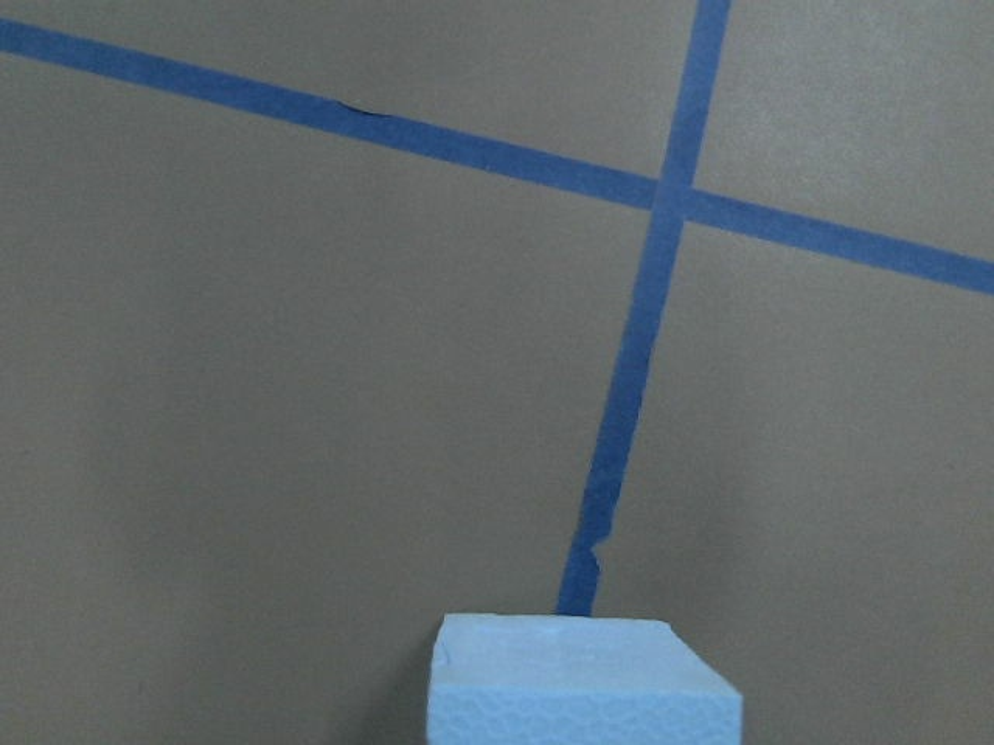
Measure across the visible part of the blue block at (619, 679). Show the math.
Physical size ≈ 6.0 cm
Opposite edges: (430, 679), (724, 679)
Apparent size = 724 - 430 = 294 px
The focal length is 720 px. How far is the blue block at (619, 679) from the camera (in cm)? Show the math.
Depth = focal length × physical size / apparent size = 720 × 6.0 / 294 = 14.7 cm
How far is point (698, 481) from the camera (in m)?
0.204
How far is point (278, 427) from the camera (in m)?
0.203
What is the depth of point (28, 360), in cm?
19.8
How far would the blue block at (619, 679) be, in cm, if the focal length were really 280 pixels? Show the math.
Depth = focal length × physical size / apparent size = 280 × 6.0 / 294 = 5.7 cm
